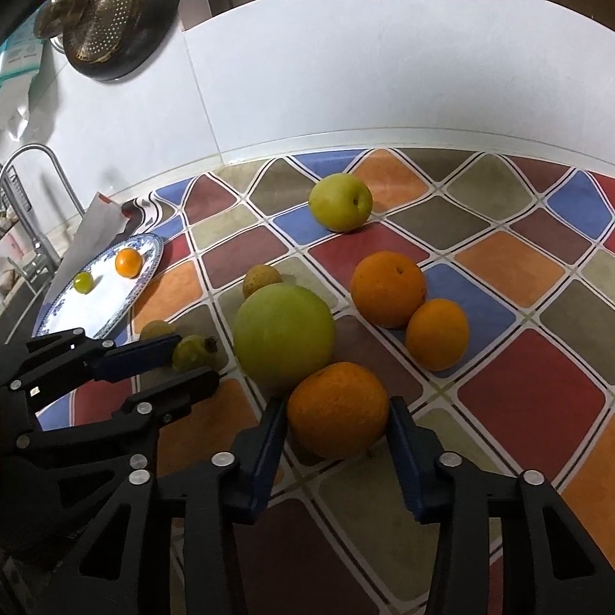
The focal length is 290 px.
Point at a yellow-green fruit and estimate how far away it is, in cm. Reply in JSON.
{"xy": [259, 276], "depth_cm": 17.4}
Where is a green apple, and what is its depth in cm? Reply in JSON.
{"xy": [340, 201], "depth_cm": 20.1}
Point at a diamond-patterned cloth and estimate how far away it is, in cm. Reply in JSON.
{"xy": [582, 376], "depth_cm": 11.6}
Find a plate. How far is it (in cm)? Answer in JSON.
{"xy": [96, 310], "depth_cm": 22.7}
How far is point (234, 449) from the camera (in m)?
0.082
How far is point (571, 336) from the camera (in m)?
0.133
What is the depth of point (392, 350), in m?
0.150
